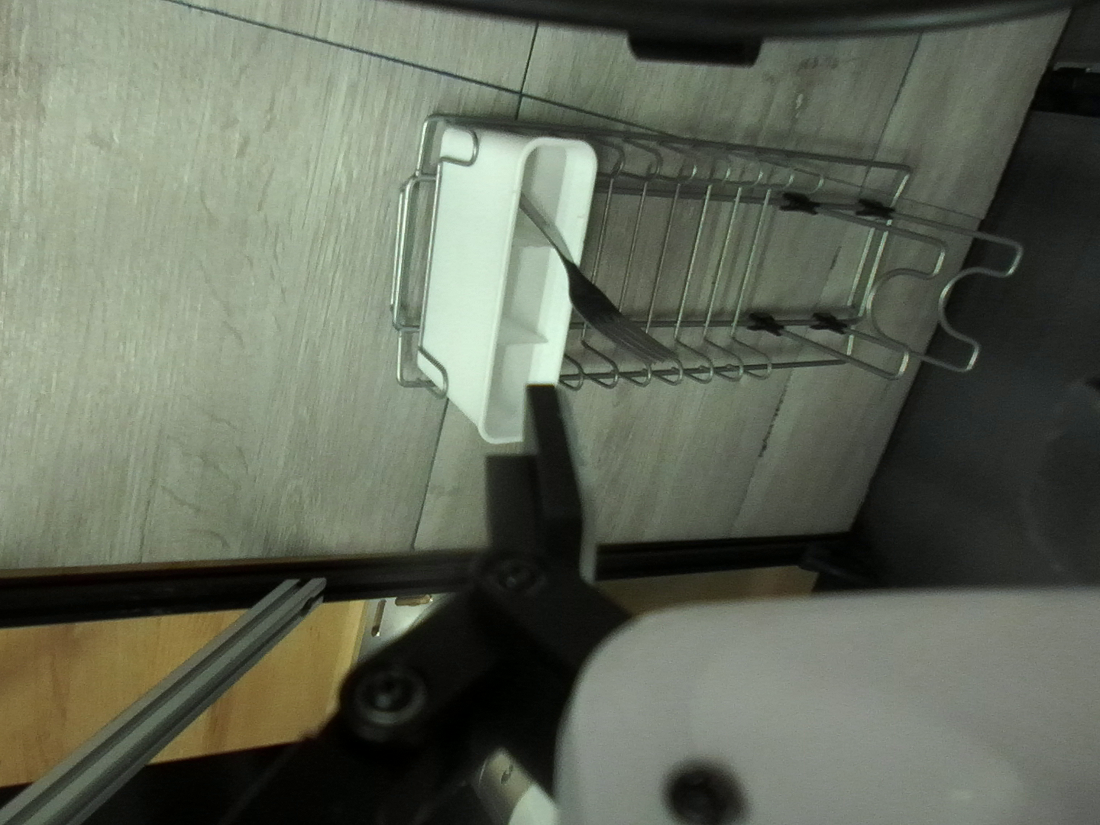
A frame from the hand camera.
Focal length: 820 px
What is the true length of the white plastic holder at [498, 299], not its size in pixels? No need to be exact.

6 in

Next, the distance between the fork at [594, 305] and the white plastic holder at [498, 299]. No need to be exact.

2 in

